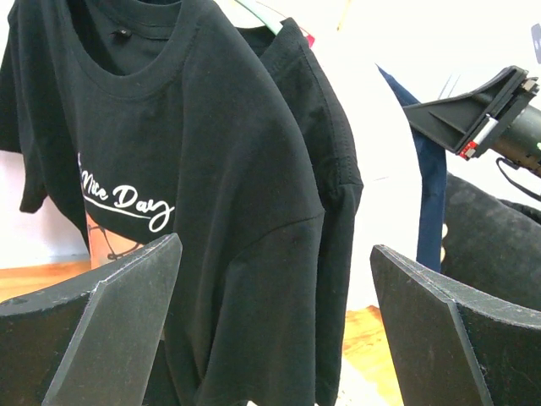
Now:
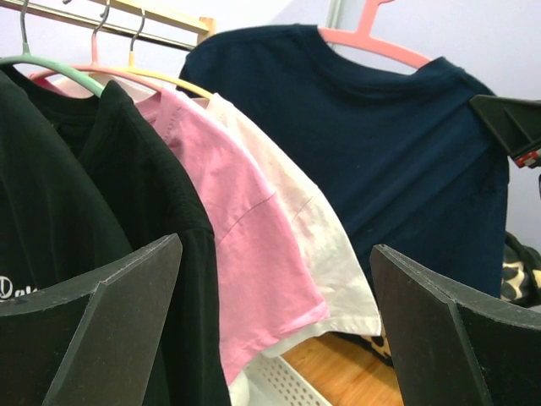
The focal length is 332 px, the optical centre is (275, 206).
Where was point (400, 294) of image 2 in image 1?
on the gripper
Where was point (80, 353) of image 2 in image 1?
on the gripper
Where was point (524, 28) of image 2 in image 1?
out of view
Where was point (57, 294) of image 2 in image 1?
on the gripper
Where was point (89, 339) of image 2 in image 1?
on the gripper
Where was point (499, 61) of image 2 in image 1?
out of view
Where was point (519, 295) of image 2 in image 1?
out of view
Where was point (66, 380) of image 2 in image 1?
on the gripper
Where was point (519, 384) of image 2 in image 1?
on the gripper
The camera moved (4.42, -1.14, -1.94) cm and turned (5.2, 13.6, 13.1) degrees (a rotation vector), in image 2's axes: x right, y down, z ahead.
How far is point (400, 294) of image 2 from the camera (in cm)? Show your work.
Same point in image 1: it moves with the camera, so can't triangulate
Estimated depth ≈ 11.2 cm
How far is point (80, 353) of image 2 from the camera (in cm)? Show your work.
Same point in image 1: it moves with the camera, so can't triangulate
Estimated depth ≈ 7.5 cm
